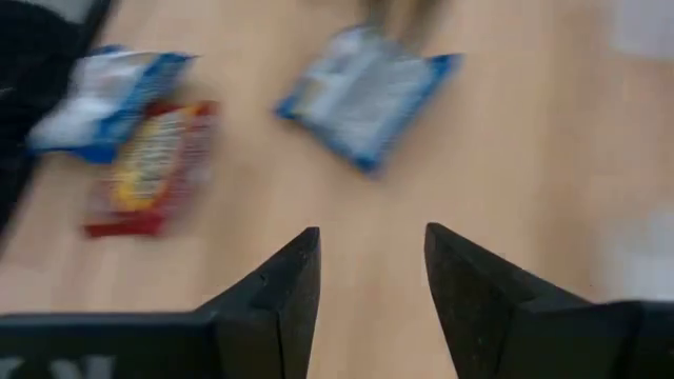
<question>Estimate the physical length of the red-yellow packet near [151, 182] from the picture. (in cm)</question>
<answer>about 14.6 cm</answer>
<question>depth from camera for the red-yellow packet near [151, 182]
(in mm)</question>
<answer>about 261 mm</answer>
